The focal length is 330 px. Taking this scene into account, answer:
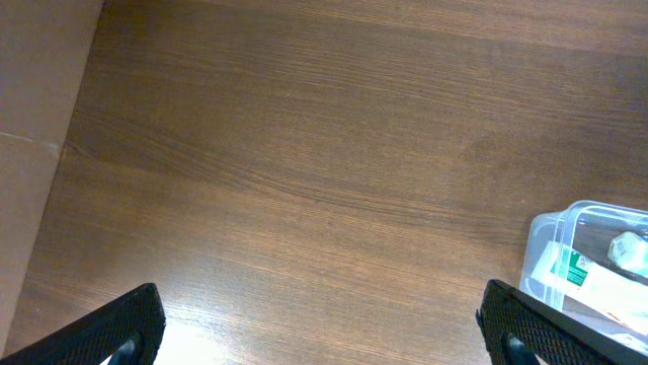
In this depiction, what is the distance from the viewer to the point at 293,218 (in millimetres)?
459

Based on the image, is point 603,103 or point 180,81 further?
point 180,81

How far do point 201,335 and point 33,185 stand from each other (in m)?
0.343

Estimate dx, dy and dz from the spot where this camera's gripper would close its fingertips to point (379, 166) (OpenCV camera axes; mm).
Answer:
(74, -57, 358)

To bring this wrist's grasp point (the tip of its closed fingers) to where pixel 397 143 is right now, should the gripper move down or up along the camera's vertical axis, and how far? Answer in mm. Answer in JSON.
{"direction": "up", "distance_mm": 89}

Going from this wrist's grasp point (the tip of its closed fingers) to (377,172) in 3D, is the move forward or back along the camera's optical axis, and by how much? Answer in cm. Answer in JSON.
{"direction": "forward", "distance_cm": 35.7}

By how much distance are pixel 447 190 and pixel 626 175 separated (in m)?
0.221

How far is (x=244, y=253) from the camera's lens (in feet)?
1.517

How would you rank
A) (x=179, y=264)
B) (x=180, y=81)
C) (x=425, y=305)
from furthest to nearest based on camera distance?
(x=180, y=81), (x=179, y=264), (x=425, y=305)

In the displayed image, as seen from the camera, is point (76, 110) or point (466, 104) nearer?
point (466, 104)

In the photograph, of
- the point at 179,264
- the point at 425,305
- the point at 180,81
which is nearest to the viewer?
the point at 425,305

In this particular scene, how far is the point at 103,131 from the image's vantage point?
515 mm

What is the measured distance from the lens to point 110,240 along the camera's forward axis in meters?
0.491

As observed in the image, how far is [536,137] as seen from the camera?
431 millimetres

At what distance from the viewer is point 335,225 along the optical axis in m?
0.451

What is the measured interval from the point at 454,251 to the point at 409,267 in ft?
0.200

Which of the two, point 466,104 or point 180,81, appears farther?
point 180,81

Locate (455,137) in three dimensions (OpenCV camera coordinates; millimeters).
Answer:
(175, -62, 445)

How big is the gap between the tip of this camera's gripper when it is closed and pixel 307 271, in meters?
0.364

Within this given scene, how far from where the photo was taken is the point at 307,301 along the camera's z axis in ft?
1.454

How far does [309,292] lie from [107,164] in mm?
368

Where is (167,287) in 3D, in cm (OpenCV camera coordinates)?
(-22.8, 15.0, 47.1)

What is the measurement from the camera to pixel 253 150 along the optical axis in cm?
47.9

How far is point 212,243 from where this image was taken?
0.470 m

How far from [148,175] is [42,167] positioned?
167mm

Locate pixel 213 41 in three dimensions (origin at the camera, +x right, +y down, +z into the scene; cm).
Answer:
(-17.6, -22.2, 51.0)

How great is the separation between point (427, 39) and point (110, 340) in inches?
19.70
